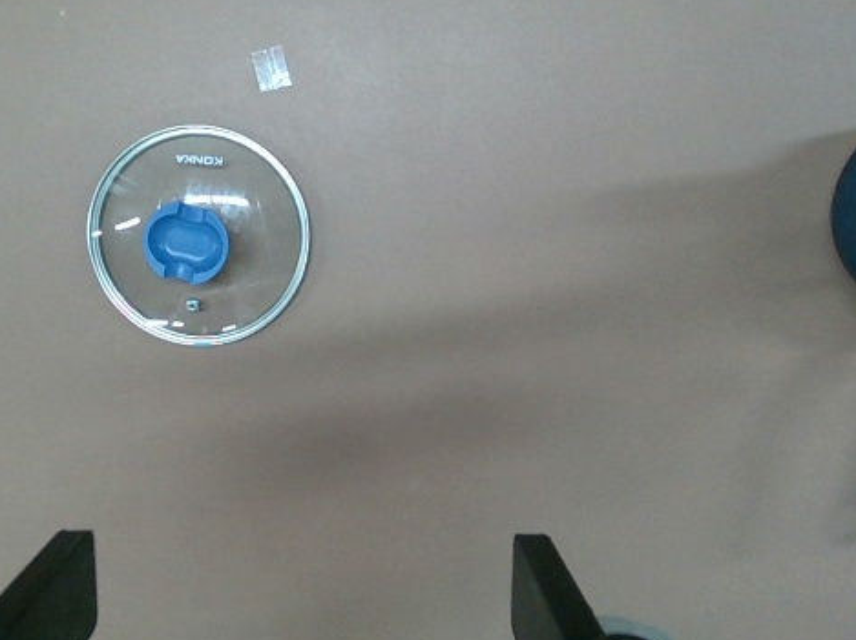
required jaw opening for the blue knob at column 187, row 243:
6.0 cm.
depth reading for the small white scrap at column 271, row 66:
53.6 cm.
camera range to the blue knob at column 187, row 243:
50.8 cm.
